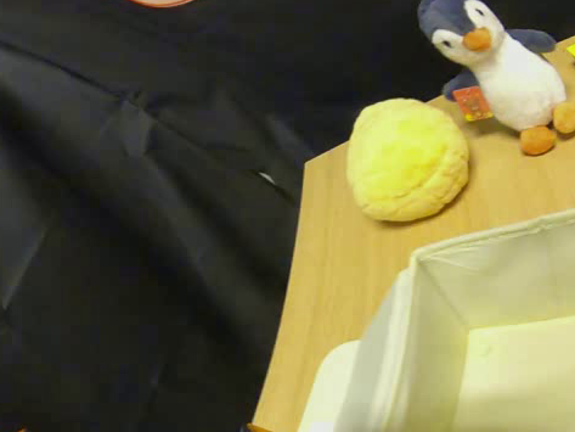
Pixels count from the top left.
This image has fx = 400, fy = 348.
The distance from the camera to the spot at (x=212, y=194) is 0.961 metres.
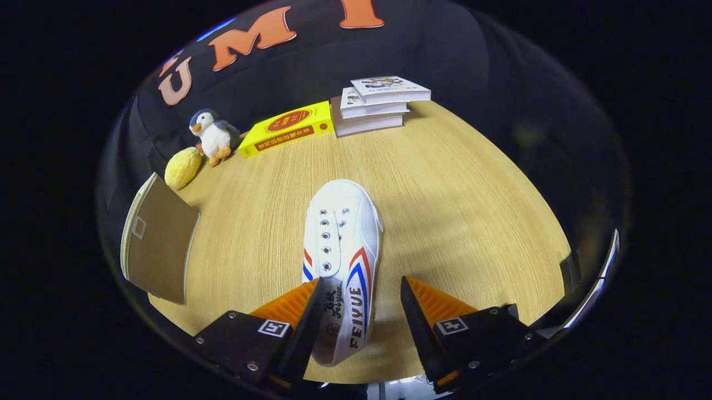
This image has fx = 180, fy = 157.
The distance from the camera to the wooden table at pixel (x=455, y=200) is 0.237 metres.
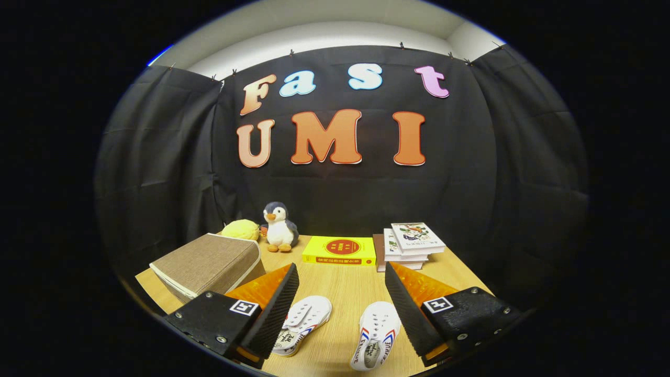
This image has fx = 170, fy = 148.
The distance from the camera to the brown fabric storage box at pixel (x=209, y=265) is 0.264 metres.
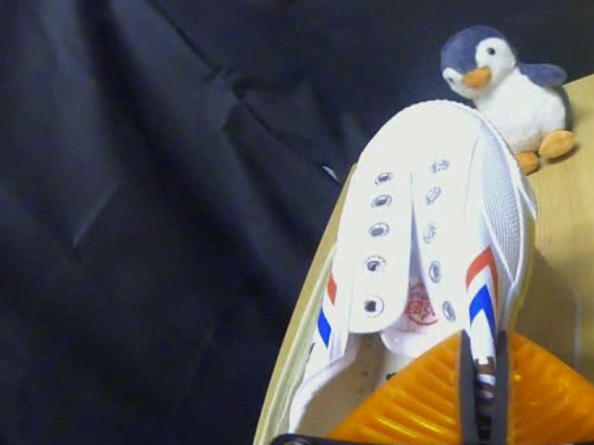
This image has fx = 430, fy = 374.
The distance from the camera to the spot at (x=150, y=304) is 0.948 metres.
